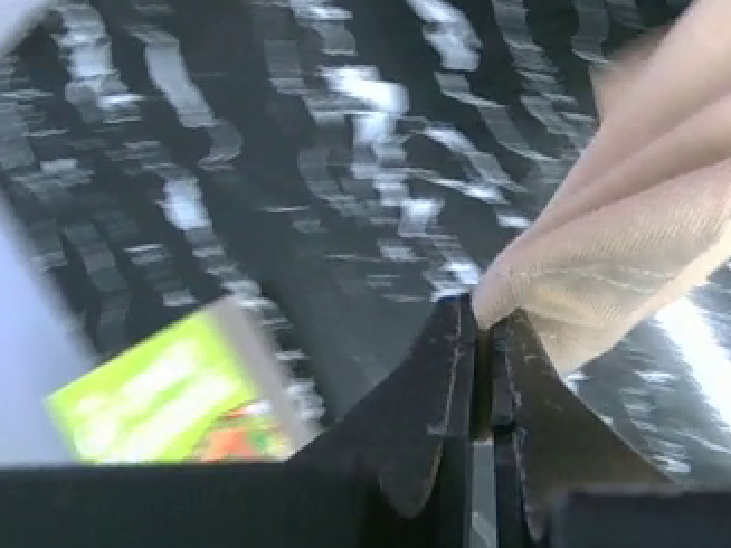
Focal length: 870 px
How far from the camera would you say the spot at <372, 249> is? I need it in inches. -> 17.9 in
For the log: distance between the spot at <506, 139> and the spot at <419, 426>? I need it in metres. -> 0.336 m
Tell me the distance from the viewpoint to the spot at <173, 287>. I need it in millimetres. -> 510 mm
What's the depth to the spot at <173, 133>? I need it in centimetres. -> 48.7 cm
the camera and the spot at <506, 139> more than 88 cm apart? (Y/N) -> N
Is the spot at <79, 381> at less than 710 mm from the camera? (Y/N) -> Y
